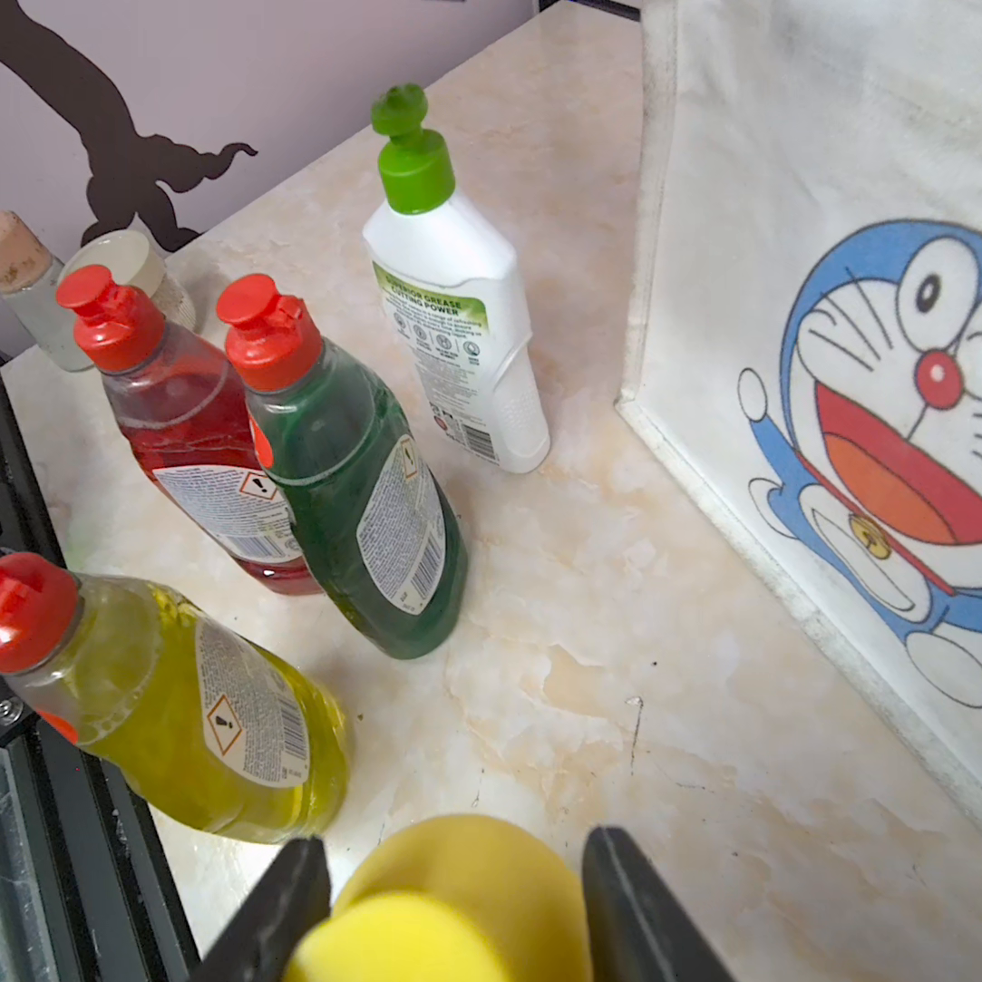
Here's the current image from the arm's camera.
Prompt: Need to know how long the white bottle seen at (445, 262) is before moving on. Answer in a sentence.
Response: A ruler laid along the white bottle seen at (445, 262) would read about 19.5 cm.

Prompt: Let me know the depth of the white bottle seen at (445, 262). Answer in a sentence.
Response: The scene depth at the white bottle seen at (445, 262) is 27.2 cm.

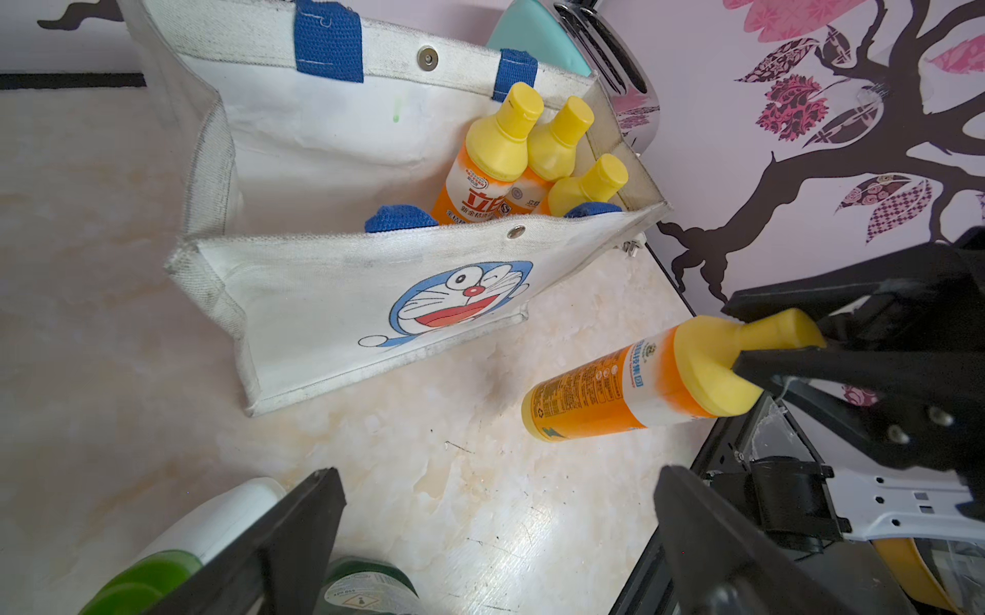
Prompt: Let me know the depth of the smooth yellow cap seen at (521, 109). Answer in a sentence.
Response: The scene depth at the smooth yellow cap seen at (521, 109) is 24.4 cm.

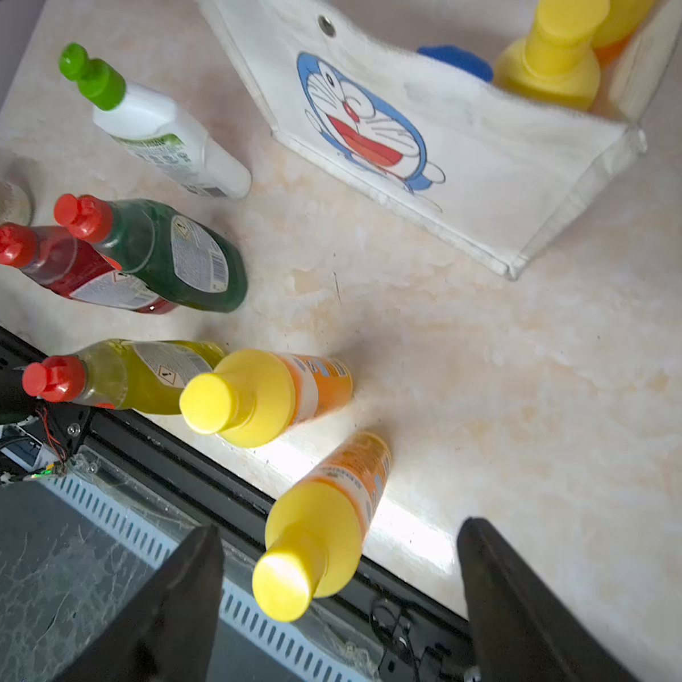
Prompt: Let me know the depth of the white bottle seen at (137, 115). Answer in a sentence.
Response: The scene depth at the white bottle seen at (137, 115) is 31.8 cm.

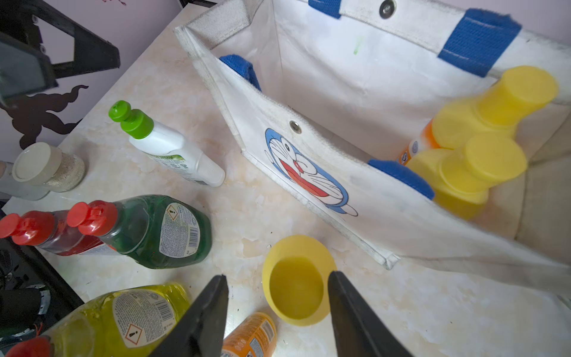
Prompt: Let me know the depth of the white bottle seen at (155, 139). Answer in a sentence.
Response: The scene depth at the white bottle seen at (155, 139) is 25.4 cm.

